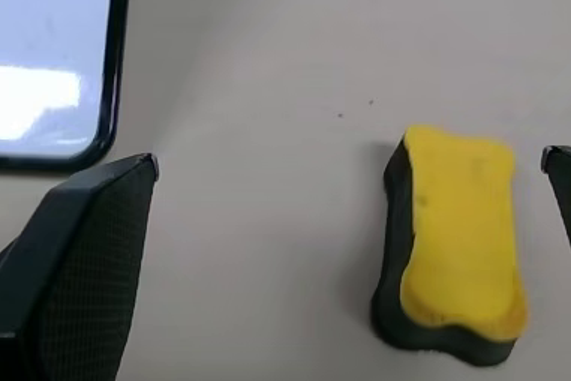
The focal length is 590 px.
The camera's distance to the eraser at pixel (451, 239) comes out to 0.162 m.
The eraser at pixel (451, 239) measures 0.037 m across.
